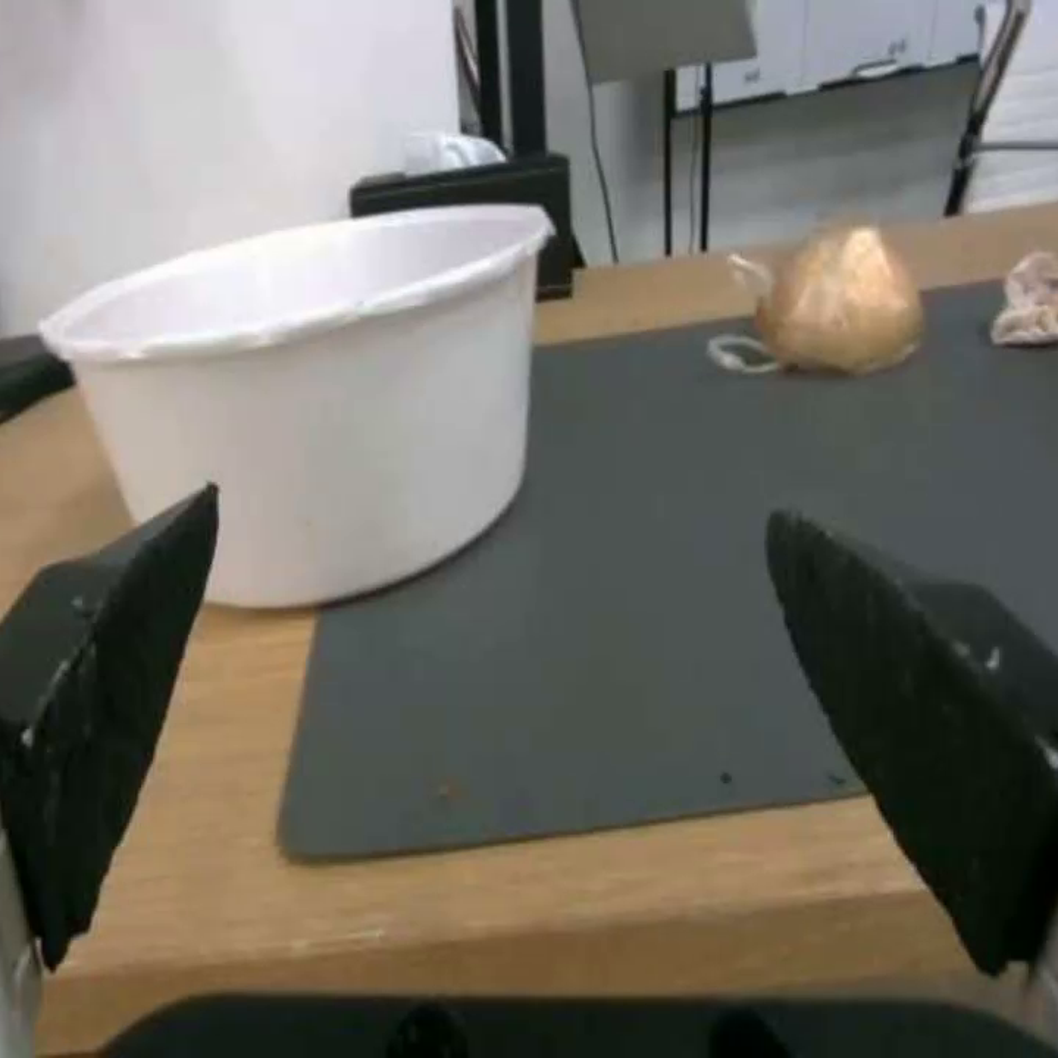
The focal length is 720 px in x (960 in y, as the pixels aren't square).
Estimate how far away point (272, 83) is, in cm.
73.2
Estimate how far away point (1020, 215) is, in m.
0.713
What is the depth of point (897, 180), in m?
2.839
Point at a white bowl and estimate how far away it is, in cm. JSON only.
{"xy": [329, 372], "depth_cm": 24.1}
